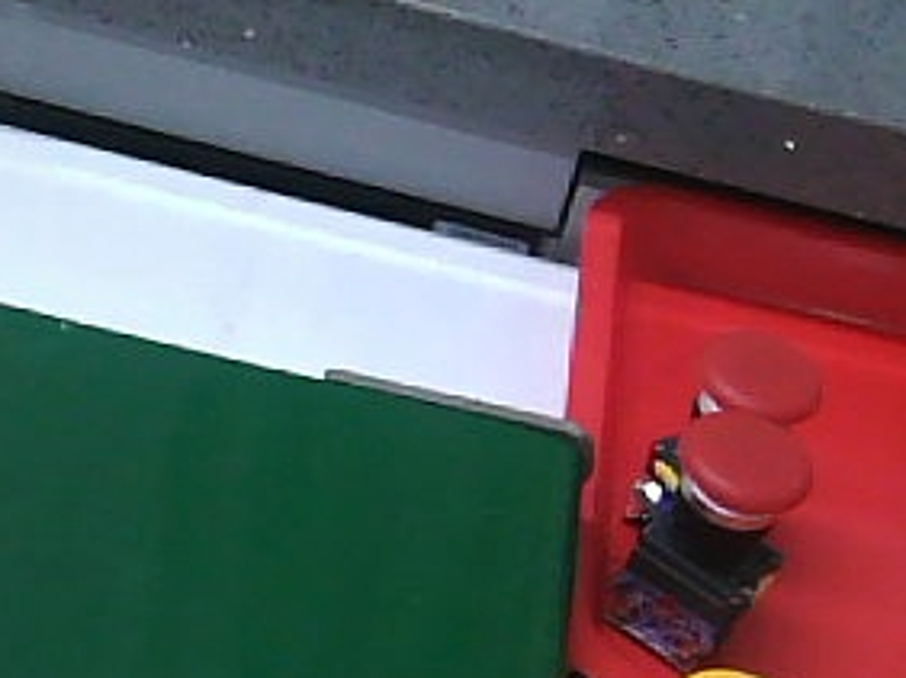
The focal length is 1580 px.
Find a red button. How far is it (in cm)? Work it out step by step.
Pixel: (756, 371)
Edges: (701, 377), (820, 377)
Size in pixels = 820 - 701 = 119 px
Physical size ≈ 3.6 cm
Depth = focal length × physical size / size in pixels = 1580 × 3.6 / 119 = 47.8 cm
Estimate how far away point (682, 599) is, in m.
0.463
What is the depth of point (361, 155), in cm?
60.5
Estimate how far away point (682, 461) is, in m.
0.440
